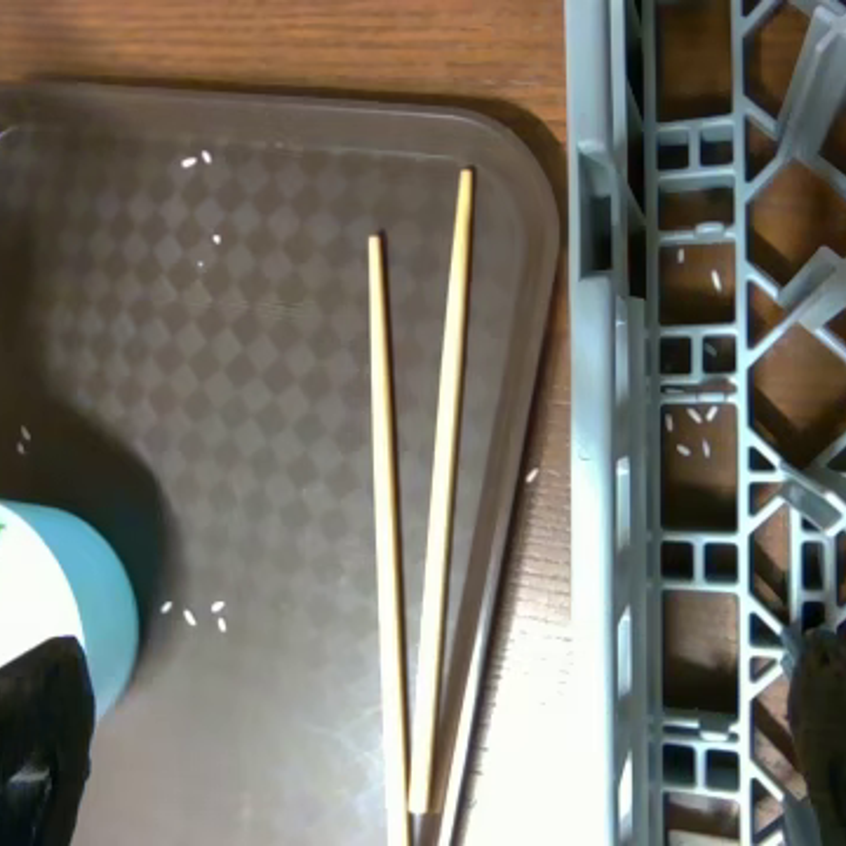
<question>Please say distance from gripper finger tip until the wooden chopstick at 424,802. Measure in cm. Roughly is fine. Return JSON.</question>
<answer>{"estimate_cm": 22}</answer>
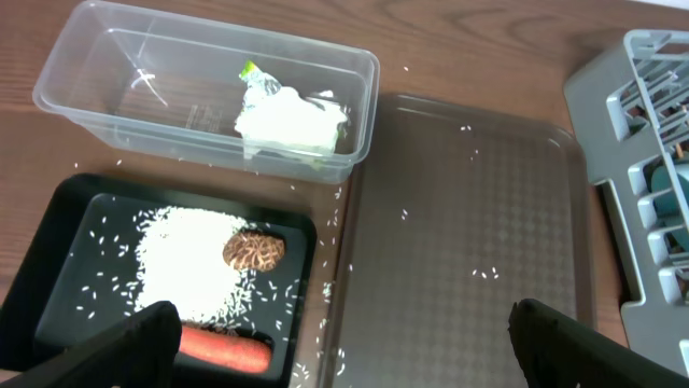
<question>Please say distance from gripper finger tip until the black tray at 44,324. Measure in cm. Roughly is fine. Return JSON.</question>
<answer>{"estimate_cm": 40}</answer>
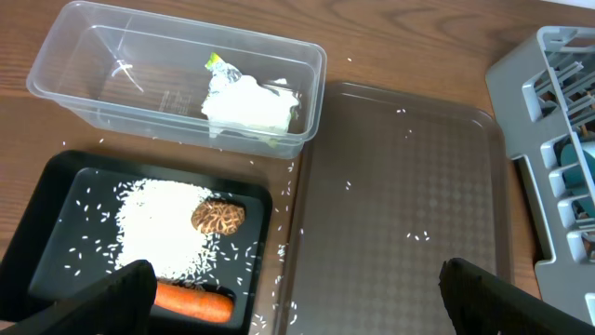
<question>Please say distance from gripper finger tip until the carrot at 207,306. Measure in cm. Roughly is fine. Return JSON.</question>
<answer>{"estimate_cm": 28}</answer>
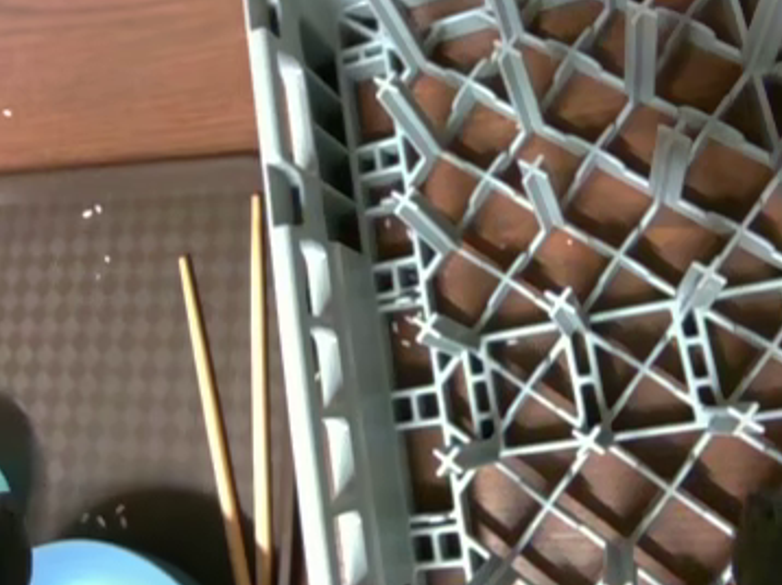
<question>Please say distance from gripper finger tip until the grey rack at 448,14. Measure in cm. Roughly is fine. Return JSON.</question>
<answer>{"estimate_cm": 35}</answer>
